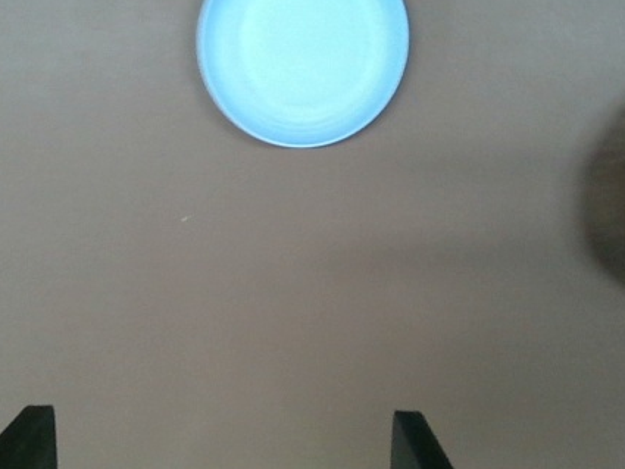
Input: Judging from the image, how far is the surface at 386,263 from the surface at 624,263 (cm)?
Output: 25.5 centimetres
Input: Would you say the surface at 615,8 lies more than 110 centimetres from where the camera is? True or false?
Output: false
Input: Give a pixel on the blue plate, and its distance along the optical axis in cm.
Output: 303,38, 56.0 centimetres
